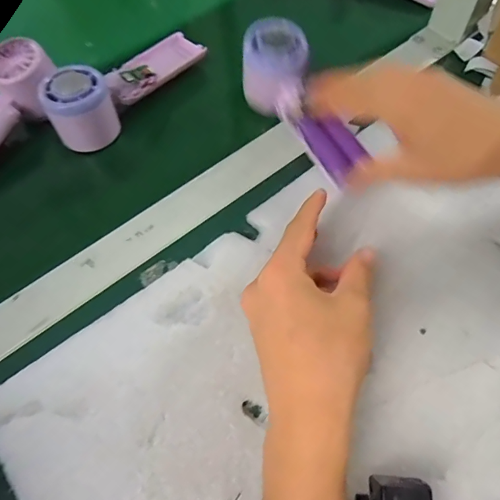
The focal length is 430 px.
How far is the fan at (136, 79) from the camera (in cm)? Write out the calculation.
Endpoints: (64, 145), (202, 45)
Real size ≈ 16.1 cm
Size in the image = √((202 − 64)² + (145 − 45)²) = 170 px
Depth = focal length × real size ÷ size in the image = 430 × 16.1 ÷ 170 = 40.7 cm
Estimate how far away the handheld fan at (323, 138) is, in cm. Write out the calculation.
Endpoints: (252, 22), (341, 188)
Real size ≈ 16.3 cm
Size in the image = √((341 − 252)² + (188 − 22)²) = 188 px
Depth = focal length × real size ÷ size in the image = 430 × 16.3 ÷ 188 = 37.3 cm
